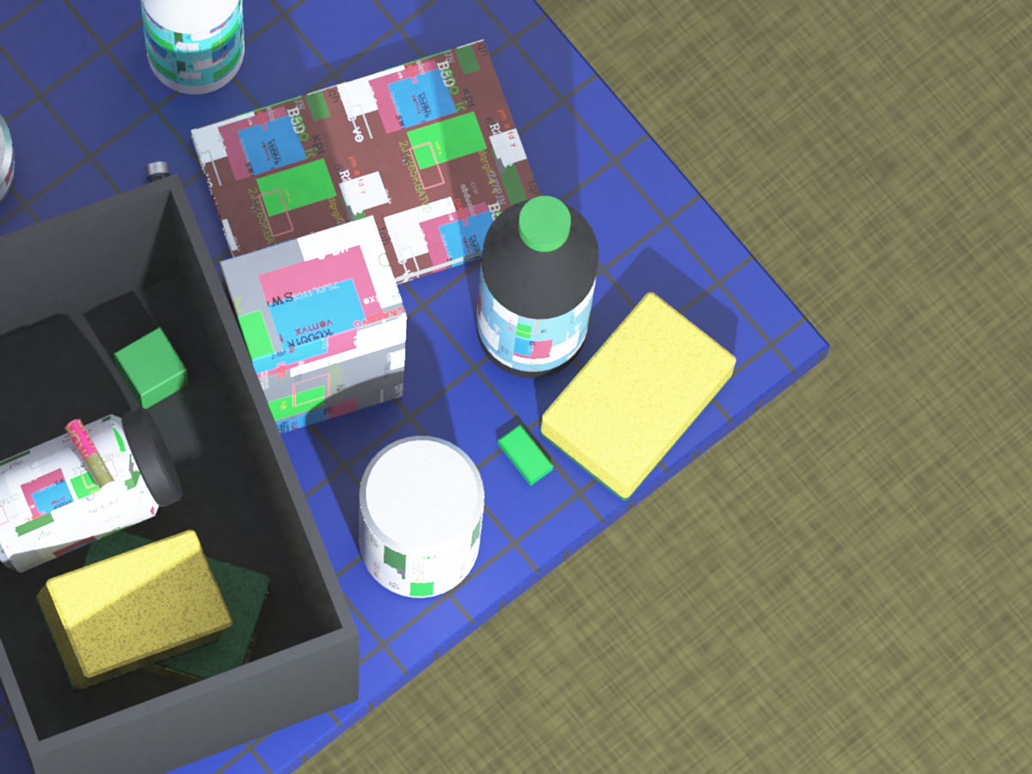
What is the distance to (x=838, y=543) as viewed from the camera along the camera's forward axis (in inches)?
148.53

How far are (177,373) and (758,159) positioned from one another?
106.1 cm

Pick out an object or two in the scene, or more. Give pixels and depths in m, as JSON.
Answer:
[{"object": "bottle", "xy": [536, 287], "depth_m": 2.792}, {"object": "sponge", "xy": [637, 396], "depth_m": 2.903}]

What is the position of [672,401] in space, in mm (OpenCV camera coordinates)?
(96, 9, 2902)

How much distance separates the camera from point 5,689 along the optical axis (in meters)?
2.701

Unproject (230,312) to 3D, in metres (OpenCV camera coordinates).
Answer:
(-0.167, -0.044, 2.769)

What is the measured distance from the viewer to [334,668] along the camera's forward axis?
9.095 feet

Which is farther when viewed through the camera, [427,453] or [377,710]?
[377,710]

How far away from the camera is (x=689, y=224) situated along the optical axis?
2.974 meters

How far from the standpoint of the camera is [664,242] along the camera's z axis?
9.744 ft

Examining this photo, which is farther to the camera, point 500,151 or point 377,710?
point 377,710

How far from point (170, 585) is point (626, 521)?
1.004 meters

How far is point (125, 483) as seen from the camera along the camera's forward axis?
9.234ft

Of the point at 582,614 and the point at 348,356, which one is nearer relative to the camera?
the point at 348,356

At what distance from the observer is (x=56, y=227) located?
2780mm

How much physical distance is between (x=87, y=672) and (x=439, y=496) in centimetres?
23.2

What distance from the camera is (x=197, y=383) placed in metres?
2.930

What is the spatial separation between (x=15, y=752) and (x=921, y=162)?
1.254 meters
